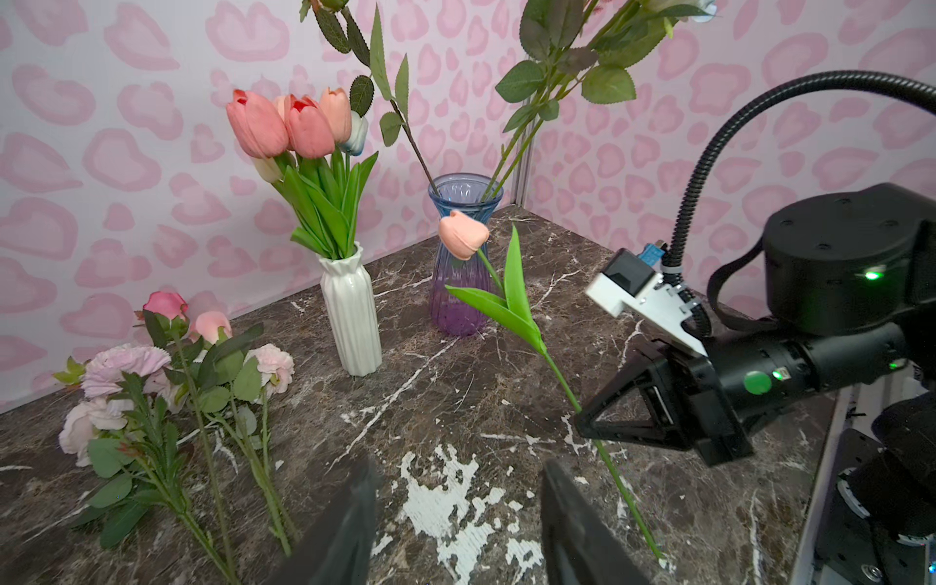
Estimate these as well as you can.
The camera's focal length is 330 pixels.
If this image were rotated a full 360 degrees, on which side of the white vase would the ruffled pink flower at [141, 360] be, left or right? left
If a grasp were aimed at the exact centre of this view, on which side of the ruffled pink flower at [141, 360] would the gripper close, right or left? right
